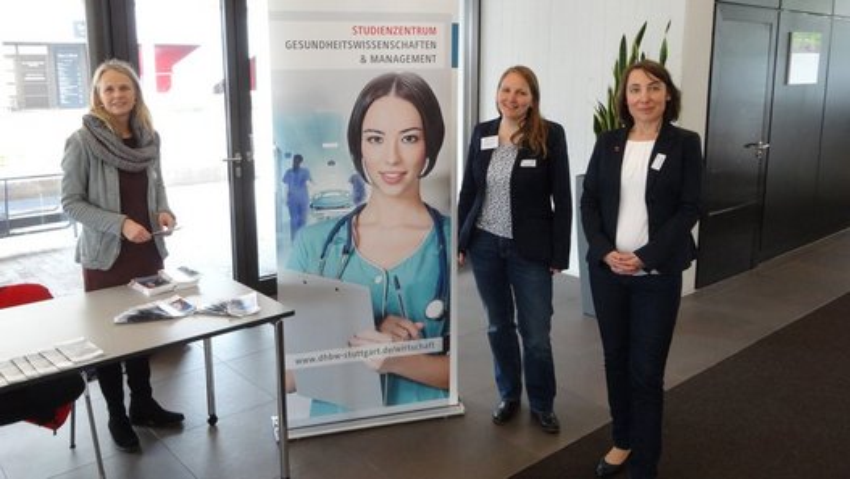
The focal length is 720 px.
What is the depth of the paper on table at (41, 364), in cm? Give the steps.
Opposite edges: (24, 356), (57, 369)
True size ≈ 10.0 cm
Size in the image = sqrt((57 - 24)^2 + (369 - 356)^2) = 35 px
Depth = focal length * true size / size in the image = 720 * 10.0 / 35 = 205.7 cm
